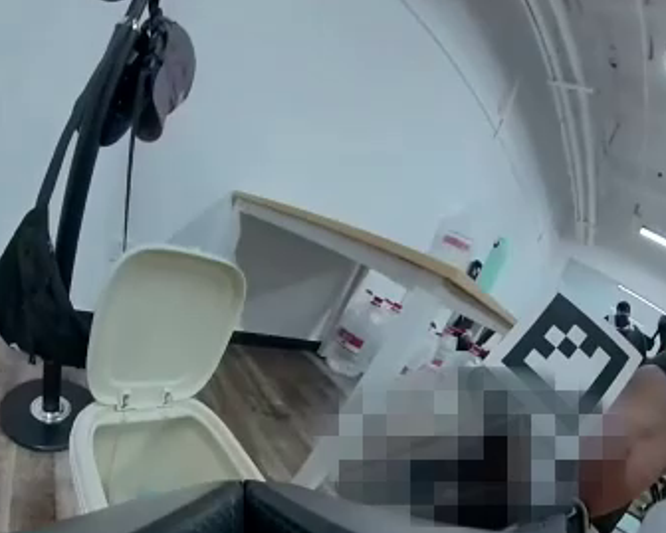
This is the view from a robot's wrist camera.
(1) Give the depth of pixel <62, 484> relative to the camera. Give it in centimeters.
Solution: Roughly 38.7 cm.
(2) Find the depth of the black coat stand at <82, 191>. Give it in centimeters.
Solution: Roughly 49.0 cm.
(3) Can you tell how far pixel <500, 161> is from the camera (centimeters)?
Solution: Roughly 286.1 cm.
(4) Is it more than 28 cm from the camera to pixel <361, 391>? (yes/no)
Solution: Yes.
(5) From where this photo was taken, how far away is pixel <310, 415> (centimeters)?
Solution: Roughly 127.3 cm.
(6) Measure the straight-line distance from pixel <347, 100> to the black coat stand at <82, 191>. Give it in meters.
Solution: Roughly 1.401 m.
